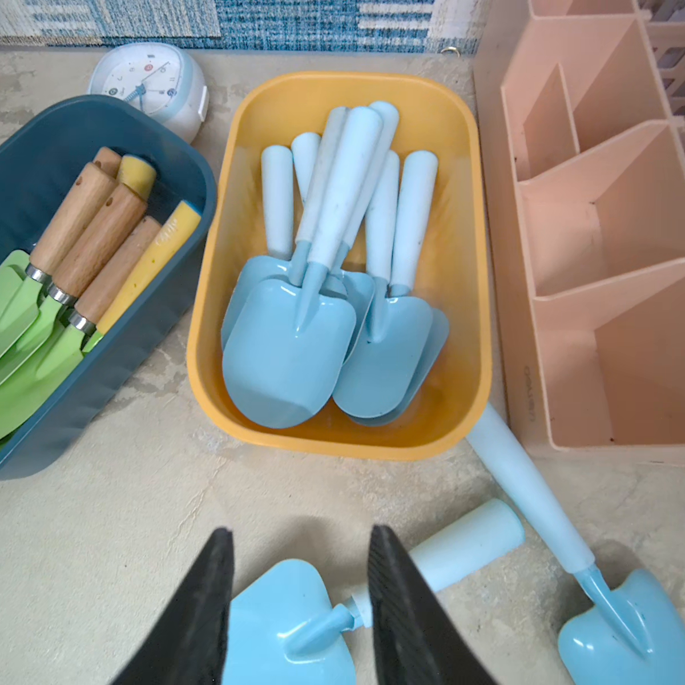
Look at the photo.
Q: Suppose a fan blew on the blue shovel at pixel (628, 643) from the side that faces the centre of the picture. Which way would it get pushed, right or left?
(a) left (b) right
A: (b)
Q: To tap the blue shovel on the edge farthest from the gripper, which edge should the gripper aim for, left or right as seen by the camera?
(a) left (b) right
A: (b)
